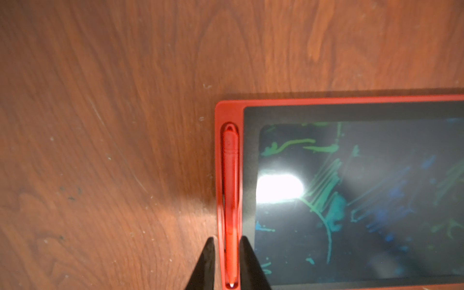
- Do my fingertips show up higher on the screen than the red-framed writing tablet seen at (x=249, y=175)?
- No.
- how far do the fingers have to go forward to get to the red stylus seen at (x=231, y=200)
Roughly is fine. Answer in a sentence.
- The fingertips would come level with the red stylus seen at (x=231, y=200) after a forward move of 11 mm.
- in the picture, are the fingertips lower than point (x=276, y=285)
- No.
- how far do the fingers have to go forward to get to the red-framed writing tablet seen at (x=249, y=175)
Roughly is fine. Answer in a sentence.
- The fingertips would come level with the red-framed writing tablet seen at (x=249, y=175) after a forward move of 19 mm.
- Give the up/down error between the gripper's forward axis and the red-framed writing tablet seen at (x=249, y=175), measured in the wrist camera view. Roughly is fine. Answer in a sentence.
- In the eye-in-hand camera, the up/down gap between the gripper's aim and the red-framed writing tablet seen at (x=249, y=175) is 30 mm up.
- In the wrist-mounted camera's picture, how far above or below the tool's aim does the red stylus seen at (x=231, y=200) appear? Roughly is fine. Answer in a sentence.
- Viewed through the wrist-mounted camera, the red stylus seen at (x=231, y=200) is displaced vertically from the gripper's boresight by 19 mm up.
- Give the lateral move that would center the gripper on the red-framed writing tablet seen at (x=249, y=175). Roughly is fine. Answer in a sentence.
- With respect to the gripper tips, the lateral displacement of the red-framed writing tablet seen at (x=249, y=175) is 13 mm to the right.
